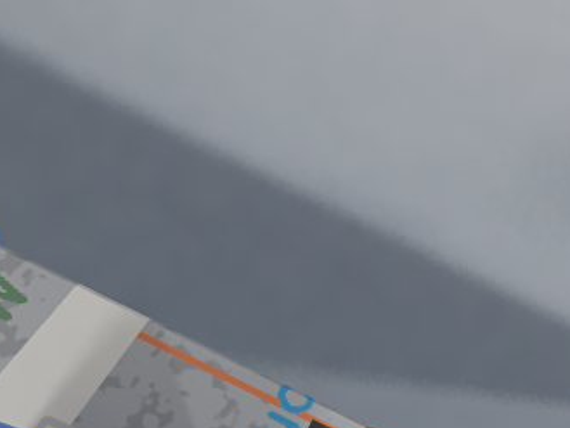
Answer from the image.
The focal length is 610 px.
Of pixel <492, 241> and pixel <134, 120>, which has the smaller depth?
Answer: Pixel <492, 241>
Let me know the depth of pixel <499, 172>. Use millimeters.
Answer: 338 mm
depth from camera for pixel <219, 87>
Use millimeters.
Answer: 405 mm
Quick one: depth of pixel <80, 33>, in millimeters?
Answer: 435 mm
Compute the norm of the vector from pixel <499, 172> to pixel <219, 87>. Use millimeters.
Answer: 183 mm
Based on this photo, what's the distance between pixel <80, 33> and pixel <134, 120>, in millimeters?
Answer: 66 mm
